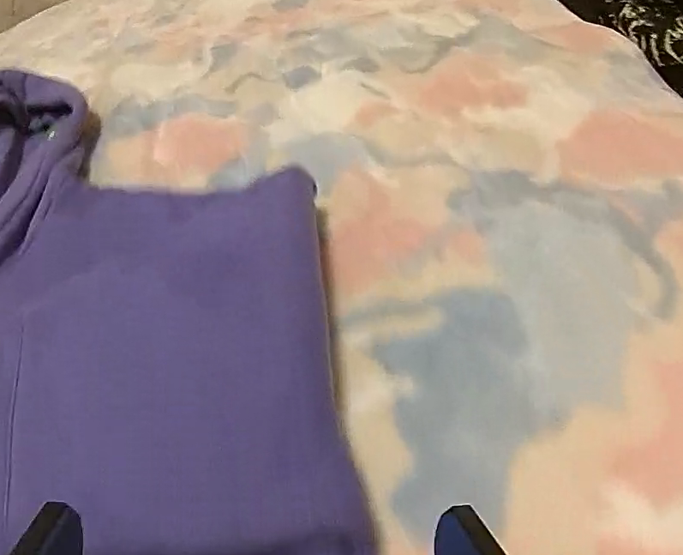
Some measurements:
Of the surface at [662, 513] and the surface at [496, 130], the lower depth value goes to the surface at [662, 513].
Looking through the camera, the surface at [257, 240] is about 27.2 centimetres away.
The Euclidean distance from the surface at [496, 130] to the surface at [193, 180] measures 20.6 centimetres.
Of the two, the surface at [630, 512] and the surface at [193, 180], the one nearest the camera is the surface at [630, 512].
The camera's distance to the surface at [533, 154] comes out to 31.8 centimetres.
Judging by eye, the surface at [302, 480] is 18.5 centimetres from the camera.
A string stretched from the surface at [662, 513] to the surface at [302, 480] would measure 14.1 centimetres.
